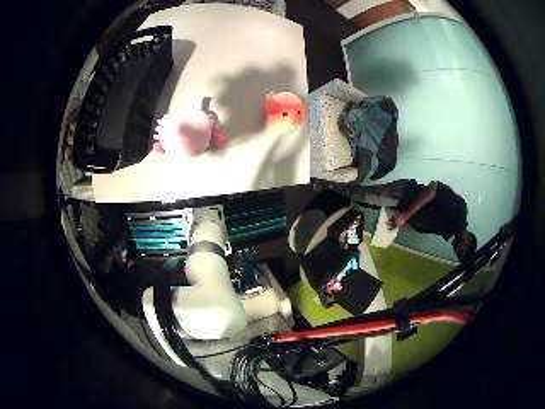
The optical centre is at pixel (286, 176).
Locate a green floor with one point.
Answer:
(399, 290)

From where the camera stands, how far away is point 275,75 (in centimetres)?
38.0

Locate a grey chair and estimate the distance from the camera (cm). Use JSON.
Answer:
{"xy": [341, 128], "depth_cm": 100.8}

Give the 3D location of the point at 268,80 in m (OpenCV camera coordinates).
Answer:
(-0.067, -0.312, 0.371)

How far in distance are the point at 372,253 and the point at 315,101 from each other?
2069 millimetres

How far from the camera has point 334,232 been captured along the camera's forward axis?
928mm

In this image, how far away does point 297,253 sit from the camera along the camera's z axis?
1.475 meters

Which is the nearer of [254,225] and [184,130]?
[184,130]

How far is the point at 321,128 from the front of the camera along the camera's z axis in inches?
38.70

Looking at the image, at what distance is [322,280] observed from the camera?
634 mm

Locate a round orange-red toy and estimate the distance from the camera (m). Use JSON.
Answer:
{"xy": [285, 111], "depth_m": 0.318}

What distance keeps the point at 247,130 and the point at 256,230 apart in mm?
350

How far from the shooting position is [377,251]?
1.412m

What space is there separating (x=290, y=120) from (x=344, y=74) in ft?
7.853

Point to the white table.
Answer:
[239,51]

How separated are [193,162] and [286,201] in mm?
1139

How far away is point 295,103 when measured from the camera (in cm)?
32.6

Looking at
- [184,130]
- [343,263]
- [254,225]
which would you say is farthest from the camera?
[343,263]

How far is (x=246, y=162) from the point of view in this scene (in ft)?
1.199

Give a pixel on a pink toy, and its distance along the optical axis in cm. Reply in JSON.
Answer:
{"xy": [188, 133], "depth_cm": 20.8}

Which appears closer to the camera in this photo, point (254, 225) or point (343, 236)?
point (254, 225)

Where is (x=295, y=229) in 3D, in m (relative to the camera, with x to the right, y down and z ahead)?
(0.087, 0.656, 1.424)
